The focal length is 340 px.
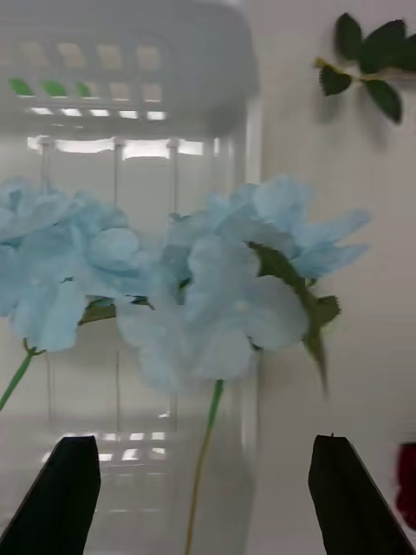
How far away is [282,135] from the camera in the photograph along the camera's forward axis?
0.31m

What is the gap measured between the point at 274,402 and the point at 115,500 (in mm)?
178

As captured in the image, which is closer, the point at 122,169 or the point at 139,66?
the point at 139,66

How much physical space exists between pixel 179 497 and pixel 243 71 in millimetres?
376

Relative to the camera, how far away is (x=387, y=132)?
319 mm

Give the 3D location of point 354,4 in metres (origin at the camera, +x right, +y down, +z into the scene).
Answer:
(0.136, -0.252, 0.310)

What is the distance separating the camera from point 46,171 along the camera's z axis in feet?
0.95

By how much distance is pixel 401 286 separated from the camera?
0.33 meters

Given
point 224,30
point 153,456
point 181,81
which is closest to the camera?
point 224,30

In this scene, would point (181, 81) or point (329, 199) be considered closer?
point (181, 81)

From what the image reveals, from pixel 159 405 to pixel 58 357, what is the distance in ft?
0.33

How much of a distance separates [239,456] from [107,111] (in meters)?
0.32

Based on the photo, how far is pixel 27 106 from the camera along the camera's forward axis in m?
0.28

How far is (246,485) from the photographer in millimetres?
329

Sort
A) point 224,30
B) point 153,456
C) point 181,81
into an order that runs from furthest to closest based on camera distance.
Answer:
point 153,456
point 181,81
point 224,30

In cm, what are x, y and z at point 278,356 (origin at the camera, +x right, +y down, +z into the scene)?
(6.9, 7.6, 32.5)

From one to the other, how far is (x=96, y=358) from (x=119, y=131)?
202 millimetres

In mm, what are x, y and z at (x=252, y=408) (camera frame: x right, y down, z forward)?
(39, 109, 283)

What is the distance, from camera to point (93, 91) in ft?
0.89

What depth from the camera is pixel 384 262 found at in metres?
0.33

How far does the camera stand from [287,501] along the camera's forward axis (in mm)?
334

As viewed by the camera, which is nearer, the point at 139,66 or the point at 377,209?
the point at 139,66

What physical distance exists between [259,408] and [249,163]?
225 millimetres
